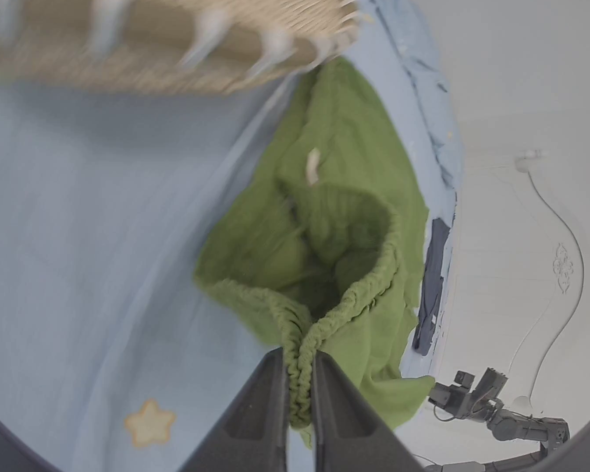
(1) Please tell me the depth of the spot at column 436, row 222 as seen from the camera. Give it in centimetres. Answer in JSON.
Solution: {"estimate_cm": 63.8}
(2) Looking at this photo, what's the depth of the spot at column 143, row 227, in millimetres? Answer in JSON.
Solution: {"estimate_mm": 108}
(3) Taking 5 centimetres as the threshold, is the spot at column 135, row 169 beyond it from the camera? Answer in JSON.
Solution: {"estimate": true}
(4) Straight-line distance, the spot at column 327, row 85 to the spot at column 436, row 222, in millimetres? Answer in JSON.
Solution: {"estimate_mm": 623}
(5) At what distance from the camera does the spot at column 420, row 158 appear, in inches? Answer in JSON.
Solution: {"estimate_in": 20.8}
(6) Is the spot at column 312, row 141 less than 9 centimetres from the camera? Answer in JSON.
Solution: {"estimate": false}
